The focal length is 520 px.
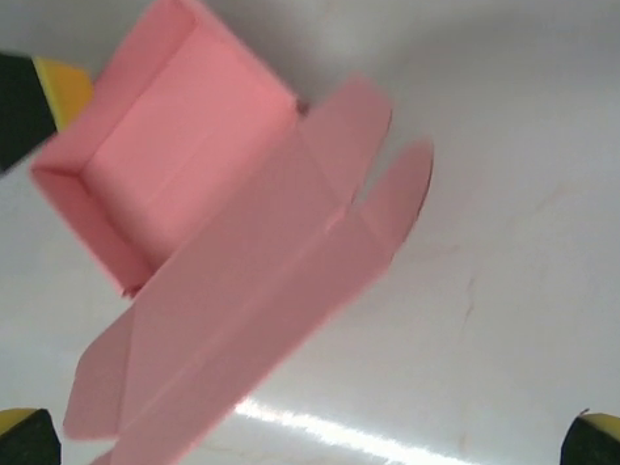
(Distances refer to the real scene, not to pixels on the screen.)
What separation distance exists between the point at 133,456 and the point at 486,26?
26.4 cm

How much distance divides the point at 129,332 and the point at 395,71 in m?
0.201

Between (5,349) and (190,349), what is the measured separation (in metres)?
0.262

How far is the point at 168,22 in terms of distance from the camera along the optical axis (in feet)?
1.014

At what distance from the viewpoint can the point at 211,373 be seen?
180 millimetres

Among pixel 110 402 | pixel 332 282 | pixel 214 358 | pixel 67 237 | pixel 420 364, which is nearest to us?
pixel 332 282

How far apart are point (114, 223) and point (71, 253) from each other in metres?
0.046

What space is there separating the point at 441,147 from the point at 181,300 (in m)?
0.159

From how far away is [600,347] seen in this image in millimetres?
258

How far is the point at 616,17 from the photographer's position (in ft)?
0.840

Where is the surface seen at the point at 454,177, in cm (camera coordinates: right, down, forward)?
(7.8, -2.9, 28.0)

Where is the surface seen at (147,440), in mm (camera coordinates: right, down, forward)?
(-60, 77, 185)

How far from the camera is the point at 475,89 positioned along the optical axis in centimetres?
27.7

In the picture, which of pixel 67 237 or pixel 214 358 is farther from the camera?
pixel 67 237

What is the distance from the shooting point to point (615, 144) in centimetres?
25.6

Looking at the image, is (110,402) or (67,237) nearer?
(110,402)

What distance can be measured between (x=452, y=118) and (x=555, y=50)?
0.059 m

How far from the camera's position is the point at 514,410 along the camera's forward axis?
271 millimetres

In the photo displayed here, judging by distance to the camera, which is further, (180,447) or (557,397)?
(557,397)

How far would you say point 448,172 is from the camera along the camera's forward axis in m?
0.281

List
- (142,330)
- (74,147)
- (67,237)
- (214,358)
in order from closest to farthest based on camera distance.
(214,358)
(142,330)
(74,147)
(67,237)

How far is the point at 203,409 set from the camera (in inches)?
6.64

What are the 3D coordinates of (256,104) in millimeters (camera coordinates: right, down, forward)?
(-33, -78, 315)
